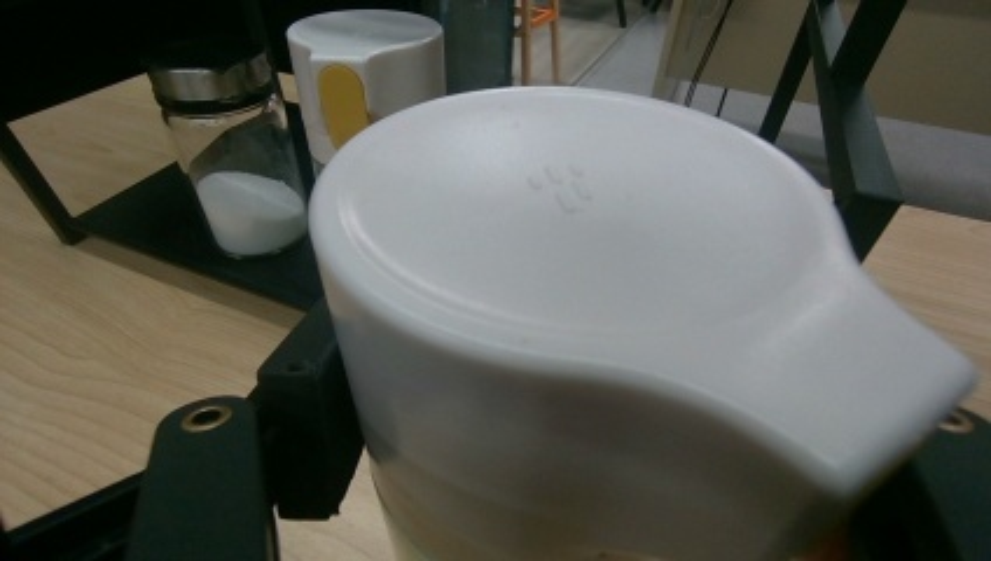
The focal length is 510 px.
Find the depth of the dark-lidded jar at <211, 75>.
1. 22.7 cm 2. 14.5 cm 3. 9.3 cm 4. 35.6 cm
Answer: 1
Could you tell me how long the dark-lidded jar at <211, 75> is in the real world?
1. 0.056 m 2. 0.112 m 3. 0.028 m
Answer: 2
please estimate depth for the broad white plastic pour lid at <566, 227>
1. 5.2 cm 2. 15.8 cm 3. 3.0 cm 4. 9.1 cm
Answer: 1
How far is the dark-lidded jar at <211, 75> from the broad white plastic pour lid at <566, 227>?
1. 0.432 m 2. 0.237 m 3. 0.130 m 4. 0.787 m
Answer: 2
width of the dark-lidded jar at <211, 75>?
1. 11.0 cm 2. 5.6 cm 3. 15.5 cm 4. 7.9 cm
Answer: 2
